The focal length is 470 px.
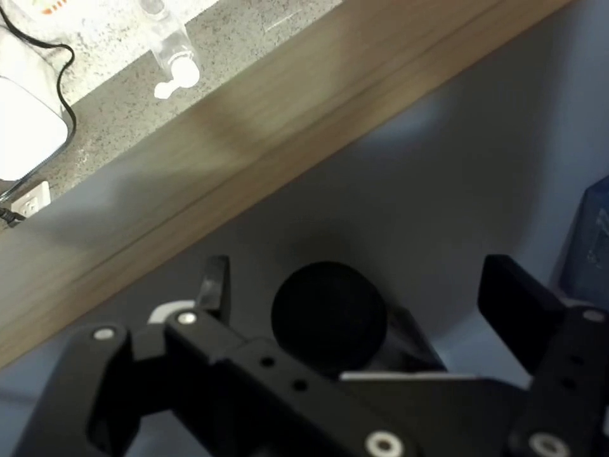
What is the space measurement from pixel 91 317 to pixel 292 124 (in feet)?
0.33

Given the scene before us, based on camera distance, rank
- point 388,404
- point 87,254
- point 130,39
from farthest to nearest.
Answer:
1. point 130,39
2. point 87,254
3. point 388,404

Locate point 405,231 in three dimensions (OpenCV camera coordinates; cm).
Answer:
(4.4, 0.1, 20.7)

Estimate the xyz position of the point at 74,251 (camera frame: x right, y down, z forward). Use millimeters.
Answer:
(-90, 9, 176)

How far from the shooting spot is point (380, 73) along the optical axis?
163 millimetres

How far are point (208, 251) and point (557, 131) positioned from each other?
15.1 cm

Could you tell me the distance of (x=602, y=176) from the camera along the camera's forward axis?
0.25m

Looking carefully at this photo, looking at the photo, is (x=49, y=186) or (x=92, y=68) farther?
(x=92, y=68)

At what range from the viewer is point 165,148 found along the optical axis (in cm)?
18.5

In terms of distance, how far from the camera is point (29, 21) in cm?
63.9

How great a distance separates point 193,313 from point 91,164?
63.2cm

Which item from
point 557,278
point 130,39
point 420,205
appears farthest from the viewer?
point 130,39

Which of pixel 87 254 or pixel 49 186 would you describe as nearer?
pixel 87 254

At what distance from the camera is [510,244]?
267 mm

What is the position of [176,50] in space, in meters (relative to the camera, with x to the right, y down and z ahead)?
(-0.158, -0.219, 0.562)

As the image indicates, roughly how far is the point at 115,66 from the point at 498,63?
2.400ft

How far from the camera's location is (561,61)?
168 millimetres

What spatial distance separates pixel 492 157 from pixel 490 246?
77 mm

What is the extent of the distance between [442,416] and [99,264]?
0.431 ft

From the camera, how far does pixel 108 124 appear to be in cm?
69.8

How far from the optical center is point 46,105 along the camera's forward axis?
58.8cm

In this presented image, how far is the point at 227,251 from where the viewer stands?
0.17 meters

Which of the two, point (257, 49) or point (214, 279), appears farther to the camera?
point (257, 49)
